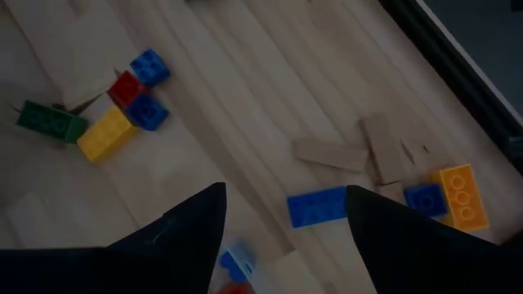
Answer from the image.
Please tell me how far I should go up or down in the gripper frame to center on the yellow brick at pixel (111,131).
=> In gripper coordinates, the vertical correction needed to align with the yellow brick at pixel (111,131) is 3.4 centimeters down.
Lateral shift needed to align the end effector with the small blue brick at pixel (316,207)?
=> Close to 4.5 centimeters to the right.
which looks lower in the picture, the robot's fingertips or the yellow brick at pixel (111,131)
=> The robot's fingertips are lower in the picture.
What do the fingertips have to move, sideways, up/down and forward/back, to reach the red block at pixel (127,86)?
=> You'd move 16.8 centimeters to the left, 1.5 centimeters up and 21.4 centimeters forward.
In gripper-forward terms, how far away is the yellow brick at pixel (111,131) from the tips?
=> Roughly 19.6 centimeters.
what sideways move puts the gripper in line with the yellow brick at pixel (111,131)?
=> Approximately 18.7 centimeters to the left.
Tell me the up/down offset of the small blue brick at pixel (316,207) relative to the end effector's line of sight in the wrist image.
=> About 10.1 centimeters down.
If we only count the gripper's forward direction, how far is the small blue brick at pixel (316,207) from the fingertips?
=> Something like 14.3 centimeters.
